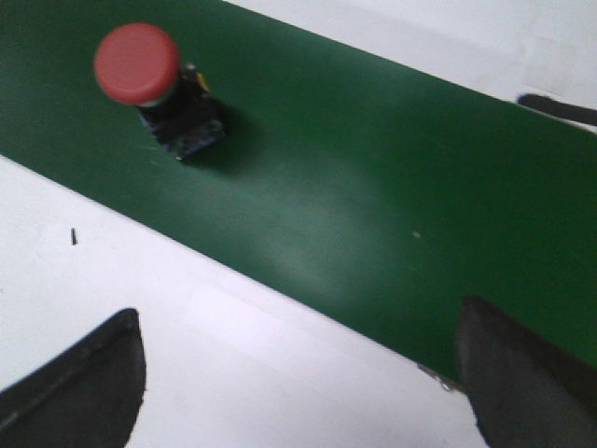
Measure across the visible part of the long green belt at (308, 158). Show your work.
Physical span ≈ 14.5 cm
Endpoints: (265, 283), (348, 48)
Span in the image = sqrt((348 - 265)^2 + (283 - 48)^2) = 249 px
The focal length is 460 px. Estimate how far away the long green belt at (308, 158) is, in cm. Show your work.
Distance = focal length * physical span / span in the image = 460 * 14.5 / 249 = 26.8 cm
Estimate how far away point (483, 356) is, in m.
0.10
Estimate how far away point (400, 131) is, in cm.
25.9
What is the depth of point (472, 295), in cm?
23.6
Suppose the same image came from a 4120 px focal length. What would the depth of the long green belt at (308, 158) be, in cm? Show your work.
Distance = focal length * physical span / span in the image = 4120 * 14.5 / 249 = 239.9 cm
